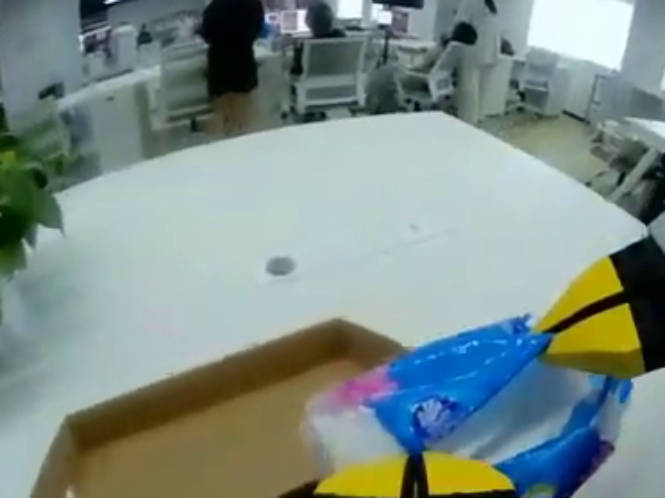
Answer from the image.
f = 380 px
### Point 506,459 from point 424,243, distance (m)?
~0.444 meters

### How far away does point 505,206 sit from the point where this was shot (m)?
Point 505,206 sits about 0.632 meters away.

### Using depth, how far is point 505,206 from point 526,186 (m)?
It comes to 0.126 meters.

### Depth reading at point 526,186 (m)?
About 0.704 meters from the camera.

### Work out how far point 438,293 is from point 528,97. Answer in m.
Straight line: 4.672 meters.

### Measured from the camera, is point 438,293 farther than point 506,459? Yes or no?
Yes

